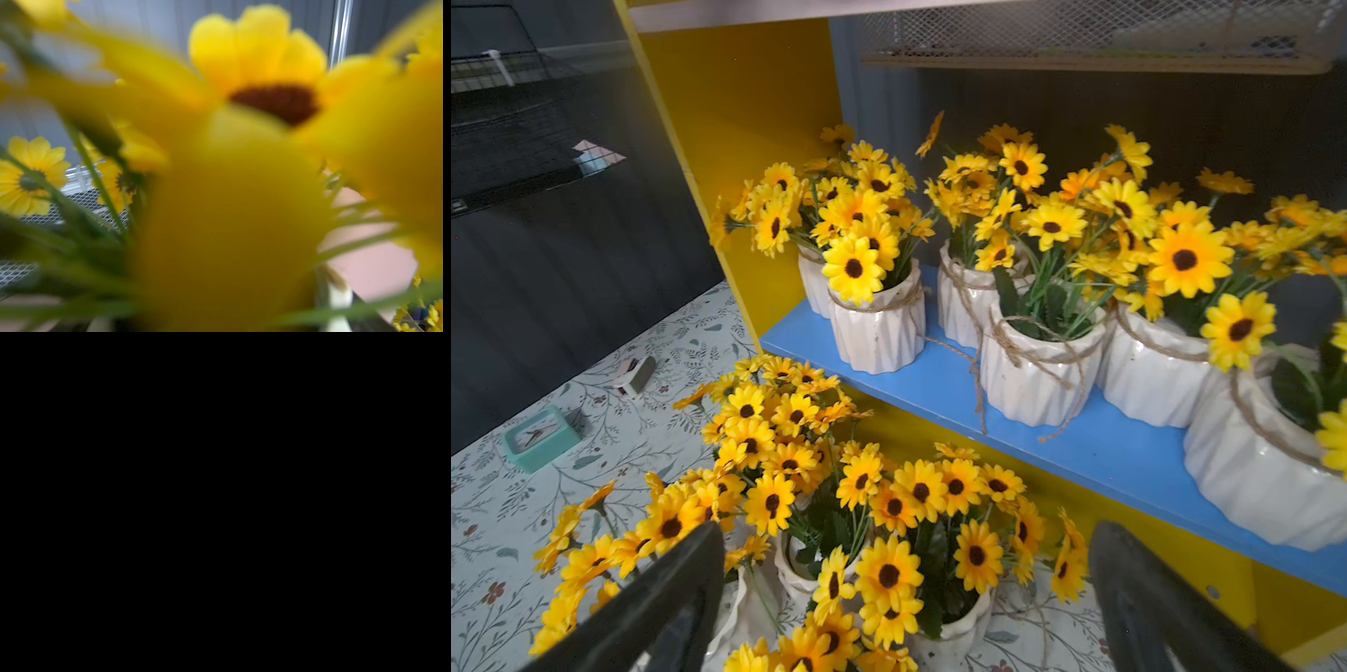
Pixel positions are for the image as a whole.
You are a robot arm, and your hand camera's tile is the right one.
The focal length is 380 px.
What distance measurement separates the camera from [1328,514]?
7.81 inches

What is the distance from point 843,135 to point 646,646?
0.417 m

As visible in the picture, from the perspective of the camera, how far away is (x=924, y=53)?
15.26 inches

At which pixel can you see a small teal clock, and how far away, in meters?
(542, 435), 0.504 meters

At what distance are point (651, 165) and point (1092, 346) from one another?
77.8 centimetres

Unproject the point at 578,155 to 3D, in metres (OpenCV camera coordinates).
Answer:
(-0.393, -0.208, 0.476)

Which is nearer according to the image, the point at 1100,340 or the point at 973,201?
the point at 1100,340

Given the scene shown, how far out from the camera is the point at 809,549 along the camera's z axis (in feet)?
1.022

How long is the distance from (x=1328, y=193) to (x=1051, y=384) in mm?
383

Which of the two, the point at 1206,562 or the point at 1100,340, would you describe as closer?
the point at 1100,340

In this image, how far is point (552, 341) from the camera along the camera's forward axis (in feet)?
2.102

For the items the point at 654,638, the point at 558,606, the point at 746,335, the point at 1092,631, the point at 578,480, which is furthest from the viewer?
the point at 746,335

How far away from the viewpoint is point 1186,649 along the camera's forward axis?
6.2 centimetres

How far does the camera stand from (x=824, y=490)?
33.2 cm

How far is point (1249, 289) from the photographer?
19.1 centimetres

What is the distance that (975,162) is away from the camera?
292 mm

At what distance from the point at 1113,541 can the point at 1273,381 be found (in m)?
0.218

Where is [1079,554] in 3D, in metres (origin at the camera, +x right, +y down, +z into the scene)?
(0.121, 0.136, 0.250)
